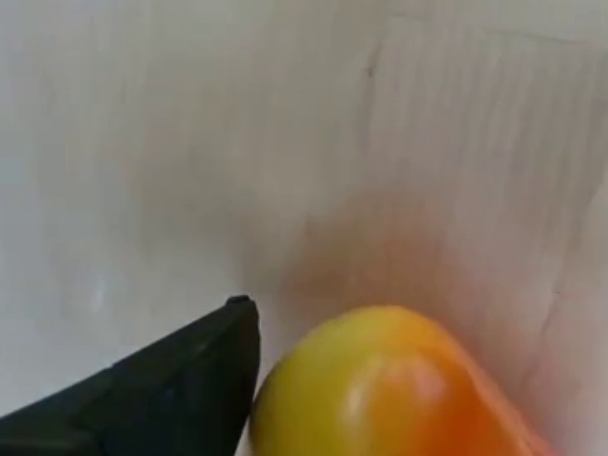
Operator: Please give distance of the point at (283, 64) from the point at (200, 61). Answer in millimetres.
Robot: 14 millimetres
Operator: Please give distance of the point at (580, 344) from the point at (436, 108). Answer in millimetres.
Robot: 70 millimetres
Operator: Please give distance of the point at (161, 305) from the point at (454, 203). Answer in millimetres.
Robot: 66 millimetres
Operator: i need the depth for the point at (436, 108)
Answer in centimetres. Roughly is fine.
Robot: 10 centimetres
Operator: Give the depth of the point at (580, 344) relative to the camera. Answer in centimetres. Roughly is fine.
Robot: 12 centimetres
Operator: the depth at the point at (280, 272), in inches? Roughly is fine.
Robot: 5 inches
